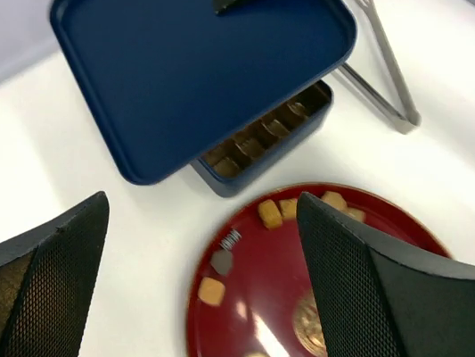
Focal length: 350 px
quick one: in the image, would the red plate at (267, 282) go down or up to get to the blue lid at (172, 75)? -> up
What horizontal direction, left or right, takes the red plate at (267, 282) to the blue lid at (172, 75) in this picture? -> left
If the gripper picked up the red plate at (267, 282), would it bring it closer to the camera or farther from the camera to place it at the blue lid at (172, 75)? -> closer
